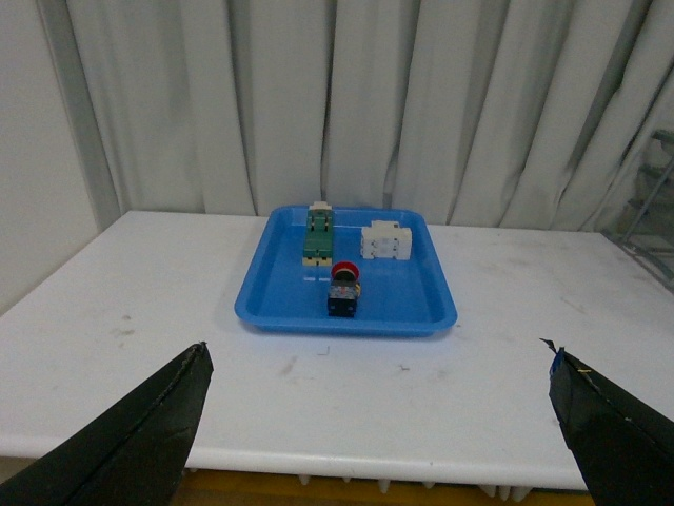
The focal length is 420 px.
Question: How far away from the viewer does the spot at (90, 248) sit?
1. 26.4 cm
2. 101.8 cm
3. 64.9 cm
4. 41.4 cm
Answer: 3. 64.9 cm

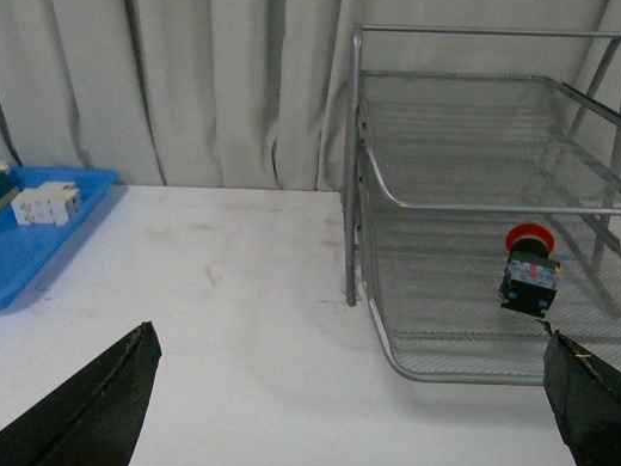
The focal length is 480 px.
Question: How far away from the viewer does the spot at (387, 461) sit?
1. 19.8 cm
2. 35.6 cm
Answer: 2. 35.6 cm

